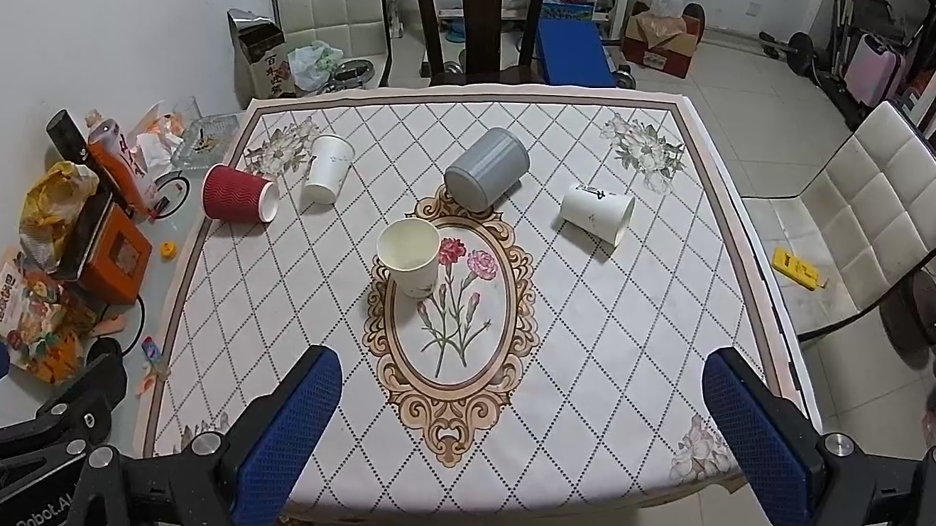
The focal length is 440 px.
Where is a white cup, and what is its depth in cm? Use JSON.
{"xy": [597, 214], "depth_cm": 57.5}
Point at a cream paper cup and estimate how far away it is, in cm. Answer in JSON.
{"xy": [410, 256], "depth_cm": 49.2}
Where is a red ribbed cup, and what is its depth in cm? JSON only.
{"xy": [238, 194], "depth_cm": 54.2}
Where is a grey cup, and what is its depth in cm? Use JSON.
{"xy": [486, 167], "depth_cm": 58.6}
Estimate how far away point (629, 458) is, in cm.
43.1
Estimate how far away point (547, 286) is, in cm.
56.4
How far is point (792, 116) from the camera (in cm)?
213.3
